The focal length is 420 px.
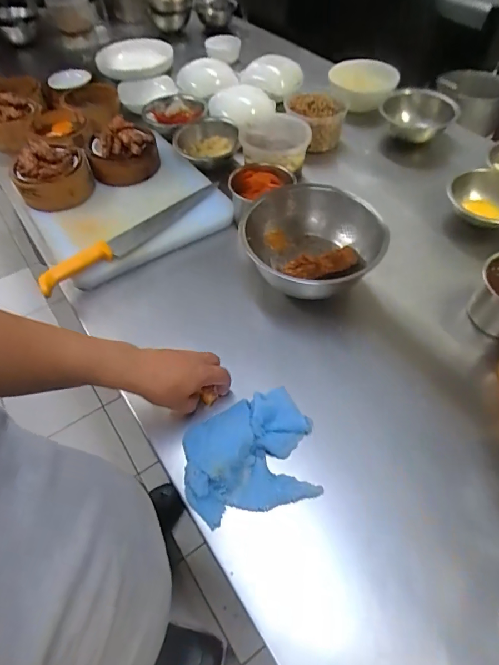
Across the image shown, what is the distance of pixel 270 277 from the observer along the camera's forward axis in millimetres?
651

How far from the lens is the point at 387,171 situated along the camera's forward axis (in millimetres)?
1019

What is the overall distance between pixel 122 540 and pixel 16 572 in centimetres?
10.9

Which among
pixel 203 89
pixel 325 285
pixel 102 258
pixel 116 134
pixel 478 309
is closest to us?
pixel 325 285

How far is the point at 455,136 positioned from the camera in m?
0.995

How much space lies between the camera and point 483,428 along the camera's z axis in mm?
584

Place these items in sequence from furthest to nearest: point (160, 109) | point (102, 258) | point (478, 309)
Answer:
point (160, 109), point (102, 258), point (478, 309)

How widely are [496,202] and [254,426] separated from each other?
2.235 ft

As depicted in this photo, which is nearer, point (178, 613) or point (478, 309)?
point (478, 309)

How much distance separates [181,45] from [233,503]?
181.0 centimetres

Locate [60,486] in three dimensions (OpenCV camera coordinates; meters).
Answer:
(-0.154, 0.126, 0.343)

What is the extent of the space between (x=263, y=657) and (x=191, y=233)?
109.2 cm

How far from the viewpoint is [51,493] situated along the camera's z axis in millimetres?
329

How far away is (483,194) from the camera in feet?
2.792

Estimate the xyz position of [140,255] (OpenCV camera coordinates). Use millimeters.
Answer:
(-204, -144, 786)

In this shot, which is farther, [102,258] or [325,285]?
[102,258]

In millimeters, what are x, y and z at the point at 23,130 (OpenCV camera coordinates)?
(-569, -509, 1060)

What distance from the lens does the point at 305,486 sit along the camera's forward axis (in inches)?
20.88

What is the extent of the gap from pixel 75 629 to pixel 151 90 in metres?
1.368

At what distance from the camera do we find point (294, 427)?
0.575 meters

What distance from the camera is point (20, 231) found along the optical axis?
2.519 metres

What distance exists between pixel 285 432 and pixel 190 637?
0.913 m

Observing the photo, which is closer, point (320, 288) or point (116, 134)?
point (320, 288)
